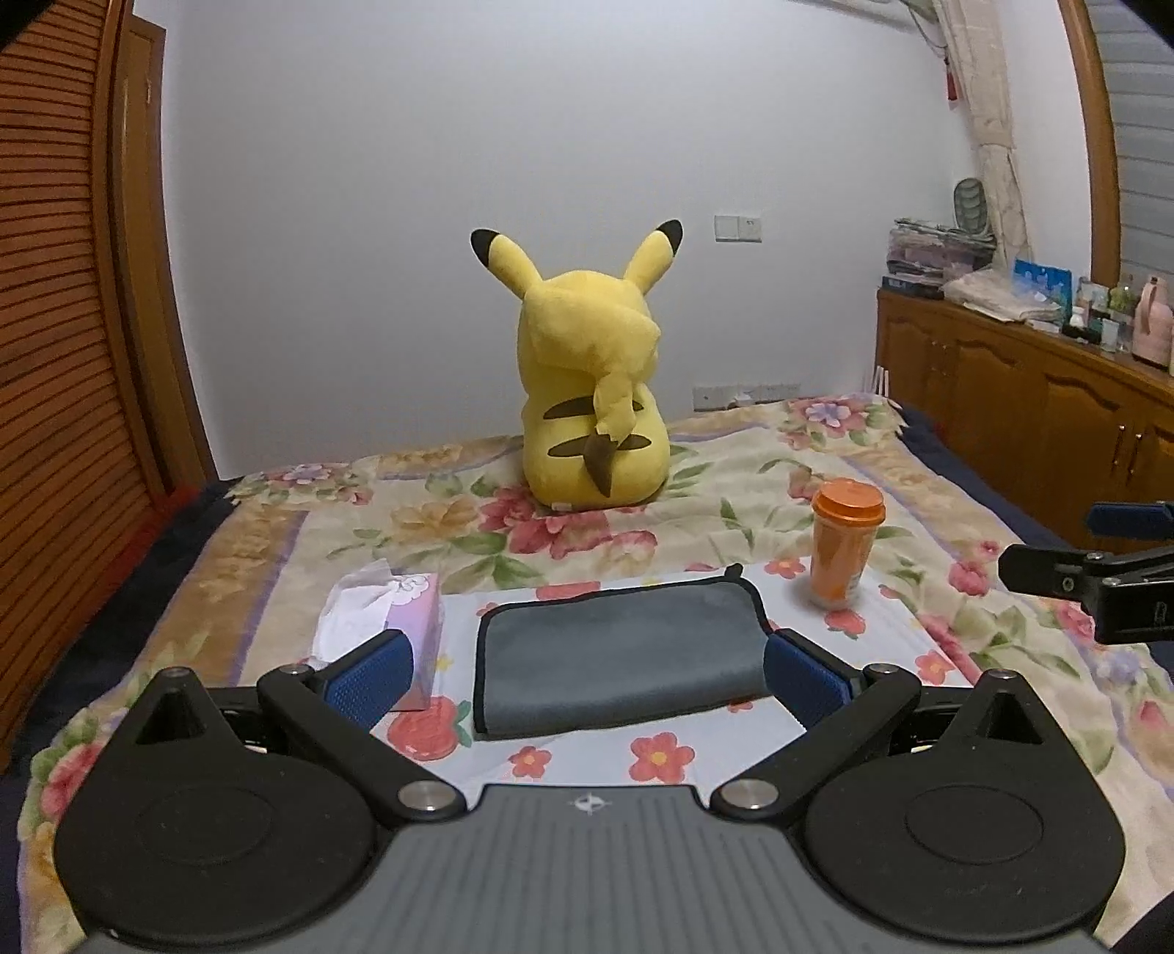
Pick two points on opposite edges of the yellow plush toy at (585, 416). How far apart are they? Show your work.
Actual size ≈ 36.1 cm
Endpoints: (578, 271), (590, 508)
Size in the image = √((590 − 578)² + (508 − 271)²) = 237 px
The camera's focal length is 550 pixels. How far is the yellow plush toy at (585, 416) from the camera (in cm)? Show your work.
Depth = focal length × actual size / size in the image = 550 × 36.1 / 237 = 83.8 cm
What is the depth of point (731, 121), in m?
1.446
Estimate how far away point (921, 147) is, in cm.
148.4
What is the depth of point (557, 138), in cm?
142.6
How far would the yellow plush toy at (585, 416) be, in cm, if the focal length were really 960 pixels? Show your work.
Depth = focal length × actual size / size in the image = 960 × 36.1 / 237 = 146.2 cm
